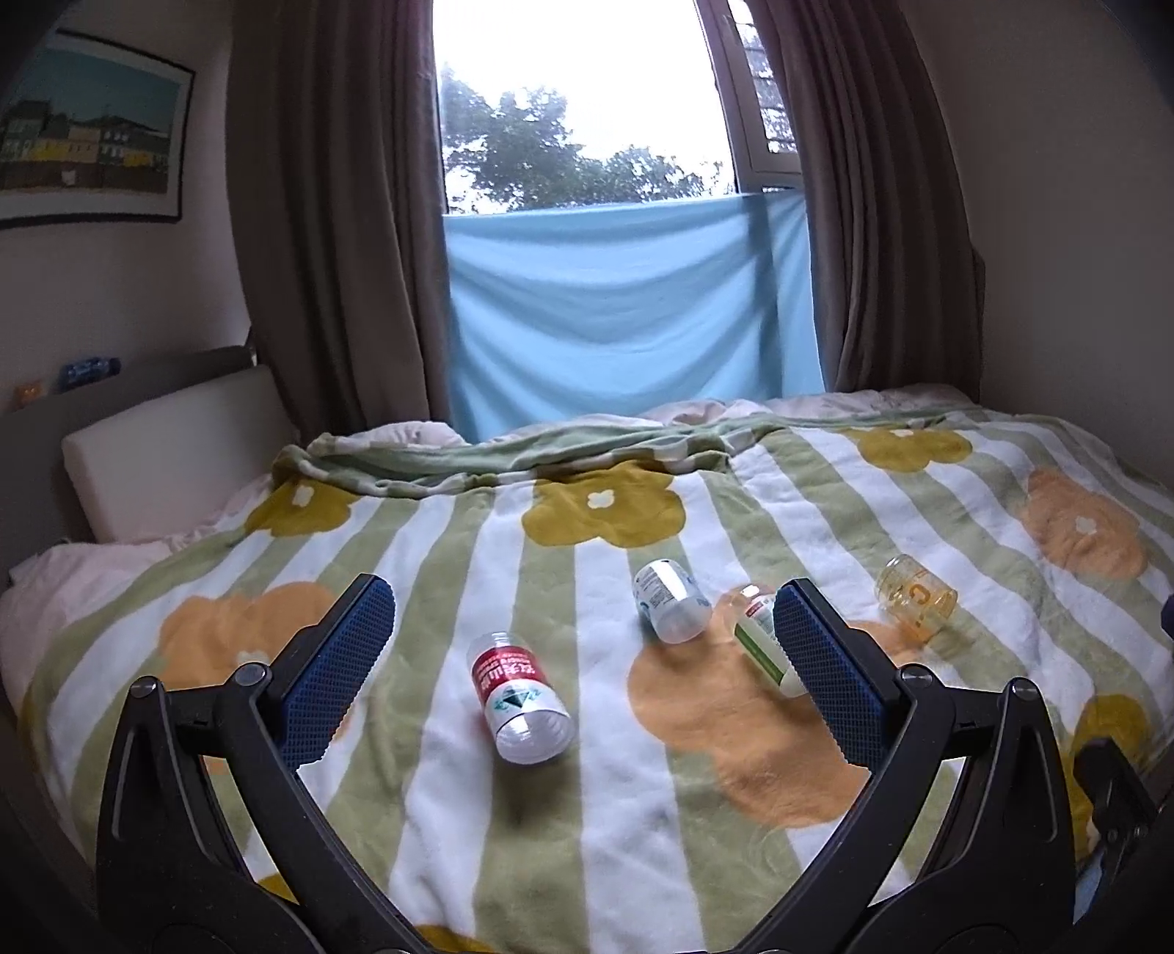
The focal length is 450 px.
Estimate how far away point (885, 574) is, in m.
0.380
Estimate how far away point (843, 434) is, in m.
0.722
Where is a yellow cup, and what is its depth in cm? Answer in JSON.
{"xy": [916, 596], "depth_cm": 33.3}
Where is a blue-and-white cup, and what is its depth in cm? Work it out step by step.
Position in the image: (671, 602)
Edges: (645, 617), (695, 584)
Size in pixels = √((695 - 645)² + (617 - 584)²) = 60 px
Real size ≈ 5.8 cm
Distance from the camera = focal length × real size / size in pixels = 450 × 5.8 / 60 = 43.5 cm
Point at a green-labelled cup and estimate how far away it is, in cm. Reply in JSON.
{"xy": [759, 639], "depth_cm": 34.9}
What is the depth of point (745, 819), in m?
0.224
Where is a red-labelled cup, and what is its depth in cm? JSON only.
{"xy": [522, 698], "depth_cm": 29.7}
